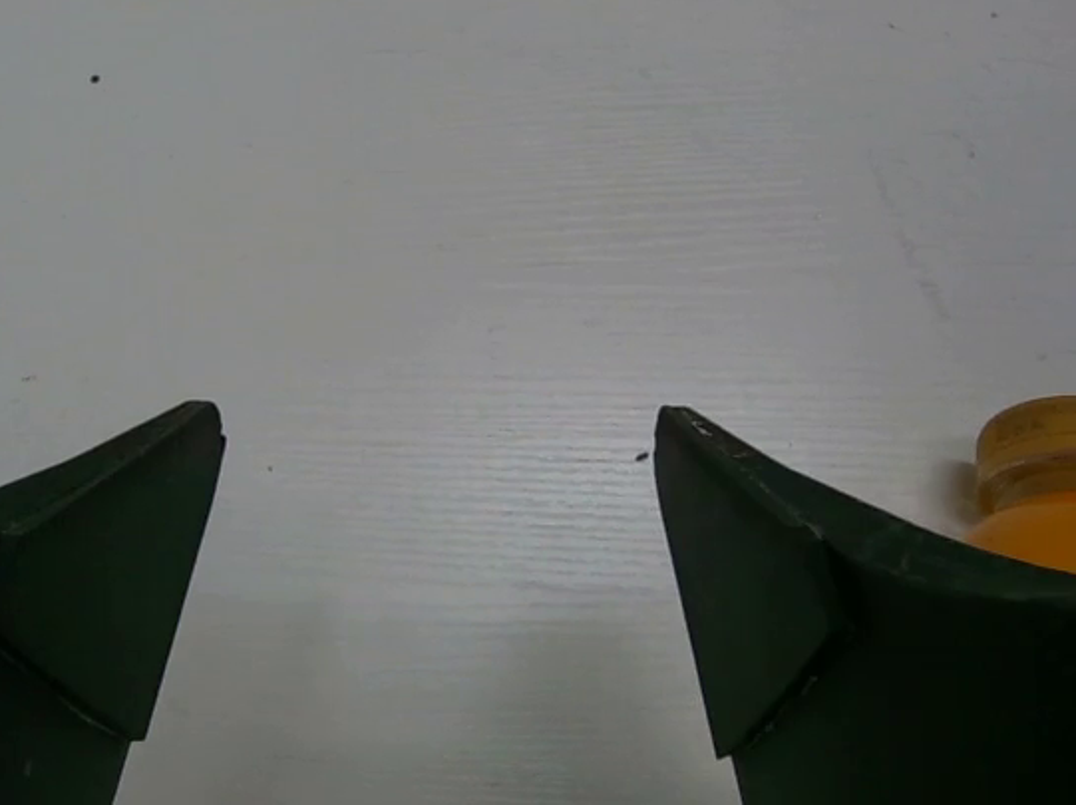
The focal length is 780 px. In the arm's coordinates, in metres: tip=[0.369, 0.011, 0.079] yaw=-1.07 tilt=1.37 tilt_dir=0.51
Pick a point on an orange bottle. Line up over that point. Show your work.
Orange bottle: at (1043, 456)
Where the gripper would land: (454, 521)
Error right in the picture ≈ 0.138 m
Error up in the picture ≈ 0.004 m
Picture right, in the arm's axes = (cos(yaw), sin(yaw)) = (cos(-1.07), sin(-1.07)) = (0.480, -0.877)
Picture up, in the arm's axes = (-sin(yaw), cos(yaw)) = (0.877, 0.480)
Move = error right × picture right + error up × picture up = 0.138 × (0.480, -0.877) + 0.004 × (0.877, 0.480) = (0.070, -0.119) m
Goal = tip + move = (0.369, 0.011) + (0.070, -0.119) = (0.439, -0.108) m
Length of the move = √(0.070² + (-0.119)²) = 0.138 m
Lined up already (within 0.02 m)? 0.138 ≥ 0.02, so no
